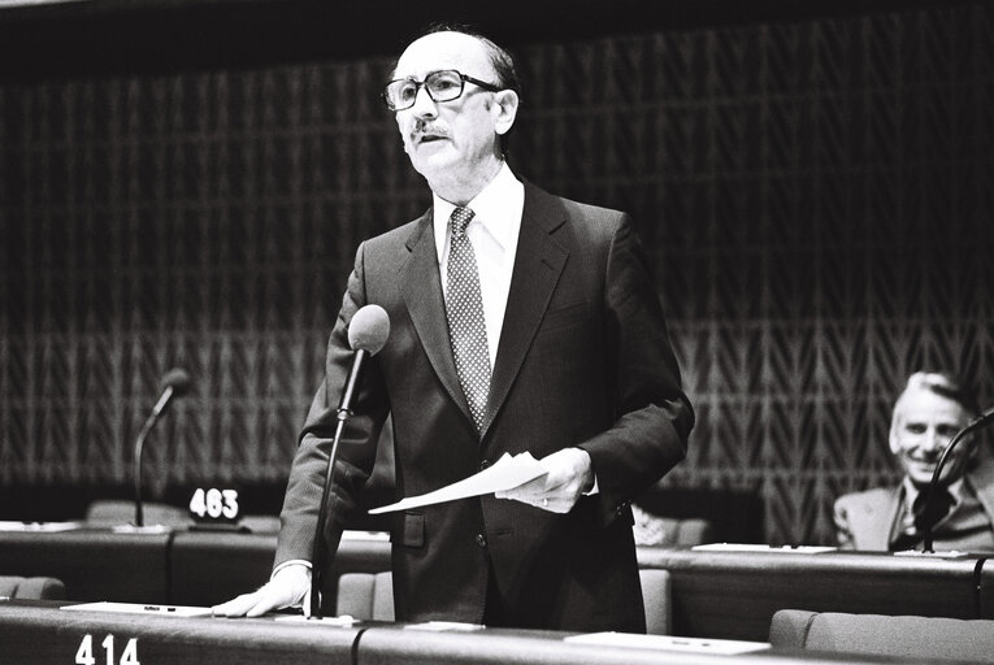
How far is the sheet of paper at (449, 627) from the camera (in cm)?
393.2
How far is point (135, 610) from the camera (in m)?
4.301
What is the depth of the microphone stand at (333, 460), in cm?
408.6
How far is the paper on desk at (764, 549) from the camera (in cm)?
686.3
